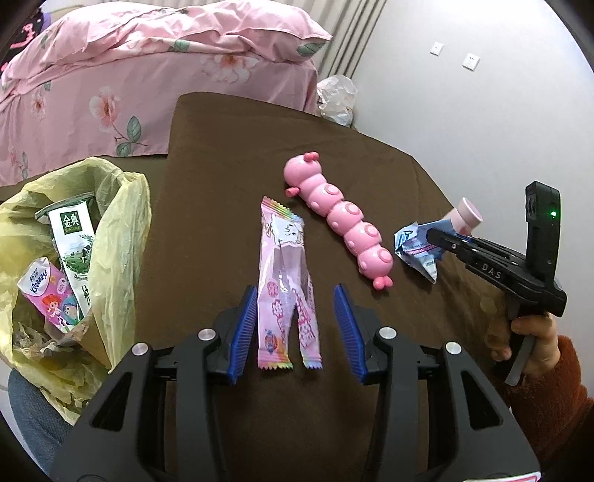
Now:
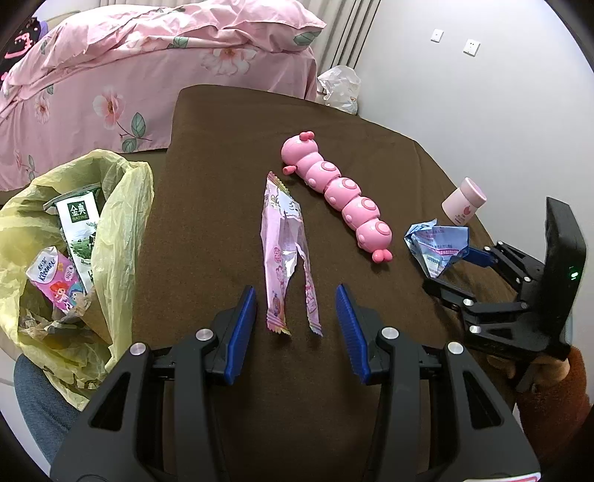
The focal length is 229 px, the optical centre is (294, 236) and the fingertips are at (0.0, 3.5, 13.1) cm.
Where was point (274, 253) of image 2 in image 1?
[268, 288]
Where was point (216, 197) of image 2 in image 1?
[217, 221]
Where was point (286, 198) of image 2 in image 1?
[282, 223]
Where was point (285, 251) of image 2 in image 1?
[281, 284]
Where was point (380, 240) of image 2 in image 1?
[382, 267]
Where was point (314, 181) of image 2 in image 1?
[317, 204]
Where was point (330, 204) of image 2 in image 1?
[333, 228]
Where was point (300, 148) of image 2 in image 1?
[303, 169]
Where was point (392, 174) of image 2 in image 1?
[391, 193]
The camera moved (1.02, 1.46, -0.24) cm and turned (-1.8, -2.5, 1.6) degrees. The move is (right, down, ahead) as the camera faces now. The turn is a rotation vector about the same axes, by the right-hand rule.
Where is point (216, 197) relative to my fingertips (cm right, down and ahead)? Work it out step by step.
In image 1: (217, 221)
Lens distortion: too large to triangulate
Depth ≈ 16.7 cm
Right of the camera ≈ -6.0 cm
Down from the camera ≈ -3.0 cm
Offset = (right, down, depth) − fingertips = (-6.0, -3.0, 16.7) − (0.0, 3.5, 13.1) = (-6.0, -6.5, 3.6) cm
Between the fingers? no
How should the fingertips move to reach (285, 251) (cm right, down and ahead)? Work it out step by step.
In image 1: (281, 284)
Lens distortion: small
Without the rotation = (281, 284) rotated by (1.8, 2.5, -1.6) degrees = (292, 277)
Shift in y = 277 − 251 = 26 px
Pixels from centre = 277 − 236 = 41 px
Depth = (focal length × move down − pixels from centre × move ahead) ÷ shift = (229 × 1.46 − 41 × (-0.24)) ÷ 26 = (334.34 − (-9.84)) ÷ 26 = 344.18 ÷ 26 = 13.2 cm
Right of the camera = (x − centre x) × depth ÷ focal length = (285 − 294) × 13.2 ÷ 229 = -0.5 cm
Down from the camera = (y − centre y) × depth ÷ focal length = (251 − 236) × 13.2 ÷ 229 = 0.9 cm
Offset = (right, down, depth) − fingertips = (-0.5, 0.9, 13.2) − (0.0, 3.5, 13.1) = (-0.5, -2.6, 0.1) cm
Between the fingers? no
